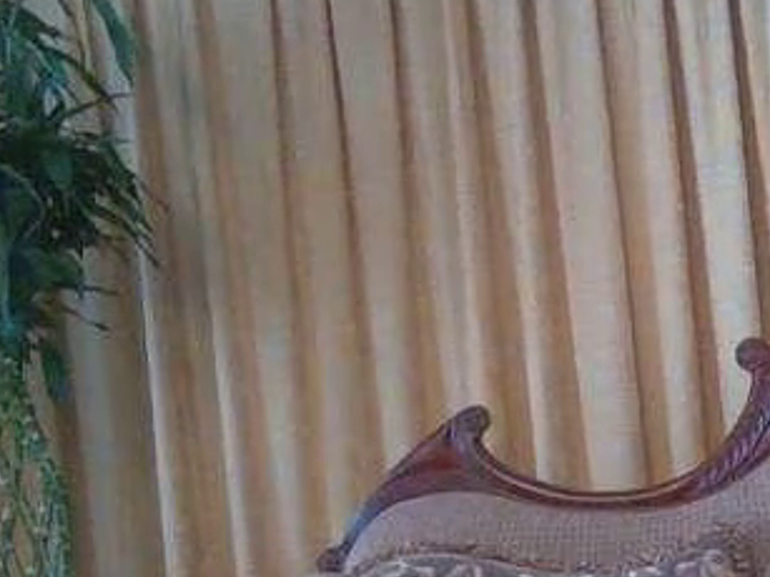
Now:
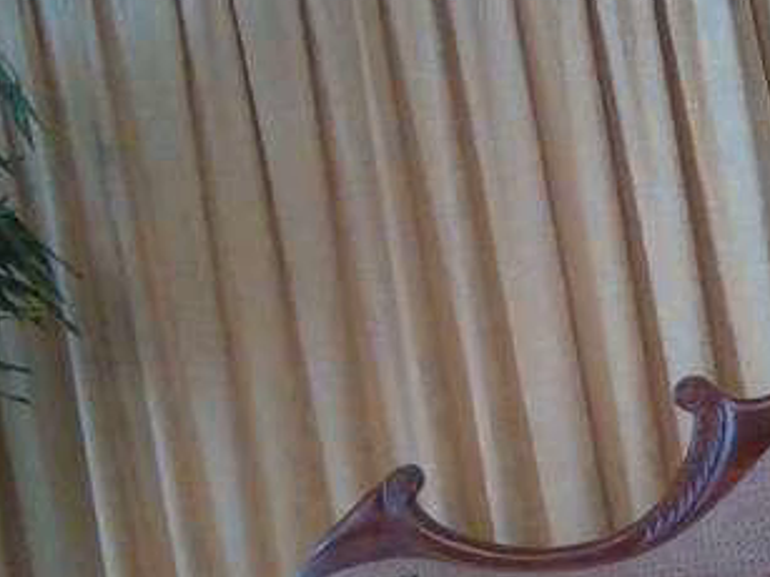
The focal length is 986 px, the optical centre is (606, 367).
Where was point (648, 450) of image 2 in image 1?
[693, 413]
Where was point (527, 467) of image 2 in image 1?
[575, 426]
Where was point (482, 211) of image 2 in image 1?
[550, 180]
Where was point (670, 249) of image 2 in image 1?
[728, 227]
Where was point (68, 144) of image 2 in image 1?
[155, 90]
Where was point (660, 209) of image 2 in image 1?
[721, 189]
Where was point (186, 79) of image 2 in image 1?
[274, 36]
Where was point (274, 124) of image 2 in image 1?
[356, 84]
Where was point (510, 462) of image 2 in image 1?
[559, 420]
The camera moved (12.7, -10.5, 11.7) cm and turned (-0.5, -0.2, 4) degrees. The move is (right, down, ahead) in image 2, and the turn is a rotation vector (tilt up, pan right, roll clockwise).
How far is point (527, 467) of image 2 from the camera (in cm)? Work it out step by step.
Same point in image 1: (575, 426)
Lens distortion: small
With the camera's turn undone = (575, 426) rotated by (0.5, 0.2, -4) degrees = (582, 419)
Parallax in x = 582 − 527 = 55 px
Pixels from centre = 582 − 606 = -24 px
Depth = (focal length × move right − pixels from centre × move ahead) ÷ parallax = (986 × 12.7 − (-24) × 11.7) ÷ 55 = (12522.2 − (-280.8)) ÷ 55 = 12803 ÷ 55 = 232.8 cm
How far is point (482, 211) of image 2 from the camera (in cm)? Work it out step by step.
Same point in image 1: (550, 180)
Lens distortion: small
With the camera's turn undone = (550, 180) rotated by (0.5, 0.2, -4) degrees = (540, 175)
Parallax in x = 540 − 482 = 58 px
Pixels from centre = 540 − 606 = -66 px
Depth = (focal length × move right − pixels from centre × move ahead) ÷ parallax = (986 × 12.7 − (-66) × 11.7) ÷ 58 = (12522.2 − (-772.2)) ÷ 58 = 13294.4 ÷ 58 = 229.2 cm
